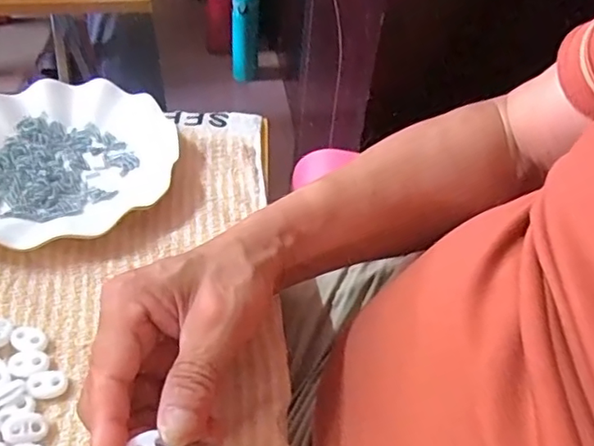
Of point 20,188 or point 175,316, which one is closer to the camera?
point 175,316

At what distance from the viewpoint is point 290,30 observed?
1507mm

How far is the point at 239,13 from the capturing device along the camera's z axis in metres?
1.357

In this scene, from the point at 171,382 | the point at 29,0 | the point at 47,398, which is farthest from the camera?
the point at 29,0

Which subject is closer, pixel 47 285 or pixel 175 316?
pixel 175 316

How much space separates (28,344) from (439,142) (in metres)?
0.287

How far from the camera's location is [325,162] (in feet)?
1.583

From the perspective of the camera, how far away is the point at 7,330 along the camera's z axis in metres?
0.325

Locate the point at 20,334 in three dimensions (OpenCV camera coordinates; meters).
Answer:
(-0.164, 0.066, 0.326)

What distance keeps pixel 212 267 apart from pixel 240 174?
18.1 centimetres

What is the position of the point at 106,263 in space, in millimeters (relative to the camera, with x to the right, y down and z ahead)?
(-128, 27, 373)

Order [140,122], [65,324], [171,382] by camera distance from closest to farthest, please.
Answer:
[171,382]
[65,324]
[140,122]

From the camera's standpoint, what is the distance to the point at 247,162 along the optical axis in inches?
17.98

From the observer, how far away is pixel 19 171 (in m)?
0.421

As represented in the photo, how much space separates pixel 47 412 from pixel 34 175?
192 millimetres

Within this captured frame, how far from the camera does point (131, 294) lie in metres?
0.261

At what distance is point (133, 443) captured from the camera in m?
0.243

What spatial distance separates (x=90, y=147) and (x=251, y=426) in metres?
0.267

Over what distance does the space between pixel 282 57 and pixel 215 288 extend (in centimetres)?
135.9

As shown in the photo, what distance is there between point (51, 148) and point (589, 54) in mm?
374

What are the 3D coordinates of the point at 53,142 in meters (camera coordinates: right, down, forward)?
(-0.197, -0.065, 0.449)

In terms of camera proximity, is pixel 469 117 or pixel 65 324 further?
pixel 469 117

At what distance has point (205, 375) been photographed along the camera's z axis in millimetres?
256
